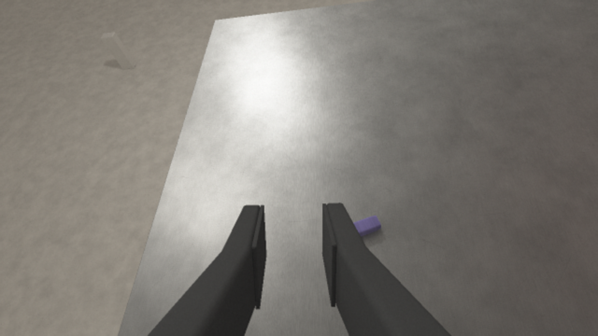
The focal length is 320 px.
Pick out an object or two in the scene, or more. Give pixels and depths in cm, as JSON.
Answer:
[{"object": "plug", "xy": [367, 225], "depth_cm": 37.0}]

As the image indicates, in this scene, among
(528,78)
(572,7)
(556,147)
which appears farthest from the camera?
(572,7)

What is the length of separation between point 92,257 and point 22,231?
420mm

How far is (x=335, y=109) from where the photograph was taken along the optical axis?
49.3 centimetres

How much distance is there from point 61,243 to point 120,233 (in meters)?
0.263

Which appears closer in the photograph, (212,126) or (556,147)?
(556,147)

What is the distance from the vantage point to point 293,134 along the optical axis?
477mm

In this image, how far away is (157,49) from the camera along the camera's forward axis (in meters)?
2.112

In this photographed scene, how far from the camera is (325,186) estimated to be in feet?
1.376

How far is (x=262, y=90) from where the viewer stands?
0.542 meters

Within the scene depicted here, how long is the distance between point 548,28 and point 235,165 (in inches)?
21.49

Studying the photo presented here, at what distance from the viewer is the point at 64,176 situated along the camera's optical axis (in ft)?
5.227

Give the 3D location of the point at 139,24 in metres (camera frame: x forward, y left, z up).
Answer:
(2.331, 1.145, 1.031)

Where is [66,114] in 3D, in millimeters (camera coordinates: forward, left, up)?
(1870, 1339, 310)

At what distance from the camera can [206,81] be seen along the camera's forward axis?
22.69 inches

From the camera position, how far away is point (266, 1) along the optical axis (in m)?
2.256

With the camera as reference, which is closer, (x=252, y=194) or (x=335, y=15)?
(x=252, y=194)

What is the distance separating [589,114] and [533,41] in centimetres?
15.9
